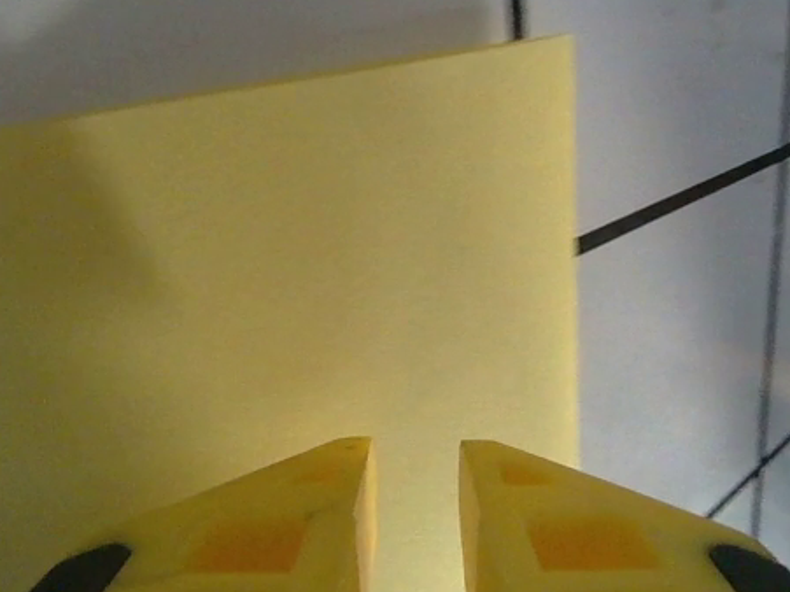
Hand frame: the sheet at pixel (288, 249)'s up/down offset from the tool axis?
Options: up: 2.8 cm | down: 2.8 cm
up: 2.8 cm
Which way should I jog the tool to line it up with the sheet at pixel (288, 249), left or right?
Options: right | left
left
Looking down the gripper's axis, how far ahead of the tips is the sheet at pixel (288, 249)?
1.2 cm
